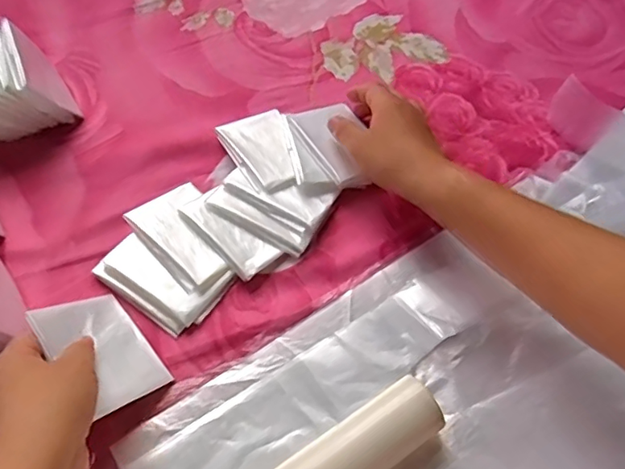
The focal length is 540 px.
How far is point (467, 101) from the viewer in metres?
0.512

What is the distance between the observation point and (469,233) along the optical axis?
14.48 inches

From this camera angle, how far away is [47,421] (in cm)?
27.3

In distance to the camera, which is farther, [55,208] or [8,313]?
[55,208]

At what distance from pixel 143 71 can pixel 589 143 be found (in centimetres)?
41.7

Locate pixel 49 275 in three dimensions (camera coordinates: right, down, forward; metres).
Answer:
(-0.203, 0.031, 0.417)

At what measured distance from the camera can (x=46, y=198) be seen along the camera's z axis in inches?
17.82

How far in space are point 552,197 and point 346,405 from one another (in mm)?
242

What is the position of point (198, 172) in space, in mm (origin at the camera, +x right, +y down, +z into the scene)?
(-99, -54, 471)

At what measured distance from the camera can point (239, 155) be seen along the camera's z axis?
457 mm

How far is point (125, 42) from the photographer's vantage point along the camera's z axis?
0.544 m

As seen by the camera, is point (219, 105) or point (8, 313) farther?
point (219, 105)

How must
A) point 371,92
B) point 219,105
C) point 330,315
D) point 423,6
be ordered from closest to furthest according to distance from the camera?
point 330,315 < point 371,92 < point 219,105 < point 423,6

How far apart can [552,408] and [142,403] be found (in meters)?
0.279

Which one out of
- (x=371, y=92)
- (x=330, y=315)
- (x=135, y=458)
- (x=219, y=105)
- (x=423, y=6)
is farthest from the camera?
(x=423, y=6)

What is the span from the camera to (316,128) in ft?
1.528

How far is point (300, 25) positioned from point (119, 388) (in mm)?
397

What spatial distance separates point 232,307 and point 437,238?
17.1cm

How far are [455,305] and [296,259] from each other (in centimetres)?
12.5

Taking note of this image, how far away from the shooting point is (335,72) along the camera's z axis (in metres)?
0.531

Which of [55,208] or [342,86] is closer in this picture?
[55,208]

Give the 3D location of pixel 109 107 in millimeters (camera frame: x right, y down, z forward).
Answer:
(-189, -118, 503)

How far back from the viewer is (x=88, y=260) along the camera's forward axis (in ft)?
1.403
